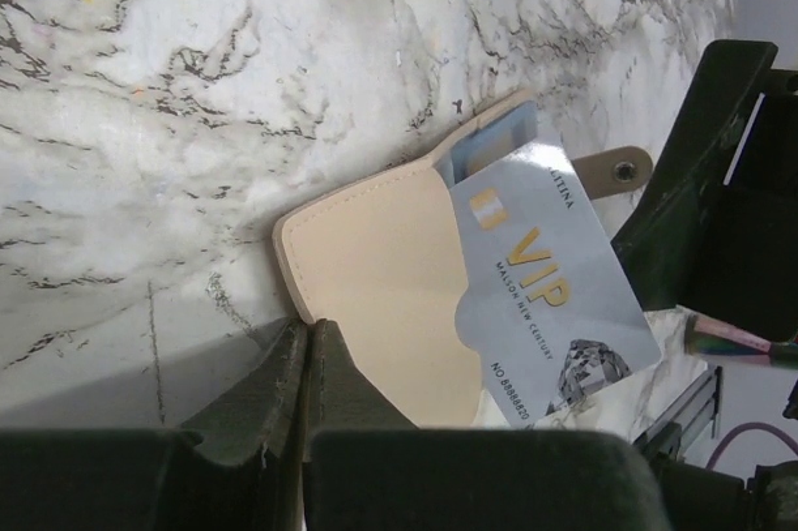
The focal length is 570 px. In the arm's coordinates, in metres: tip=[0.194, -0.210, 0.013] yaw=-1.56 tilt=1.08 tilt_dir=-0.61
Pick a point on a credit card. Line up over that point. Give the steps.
Credit card: at (545, 295)
Where the gripper would land: (295, 329)
Error right in the image ≈ 0.067 m
Error up in the image ≈ 0.006 m
Image right, in the arm's axes = (cos(yaw), sin(yaw)) = (cos(-1.56), sin(-1.56)) = (0.011, -1.000)
Image up, in the arm's axes = (-sin(yaw), cos(yaw)) = (1.000, 0.011)
Move = error right * image right + error up * image up = 0.067 * (0.011, -1.000) + 0.006 * (1.000, 0.011) = (0.007, -0.067) m
Goal = tip + move = (0.194, -0.210) + (0.007, -0.067) = (0.201, -0.277) m
Length of the move = sqrt(0.007^2 + (-0.067)^2) = 0.067 m
Lined up to begin with (within 0.02 m)? 0.067 >= 0.02, so no
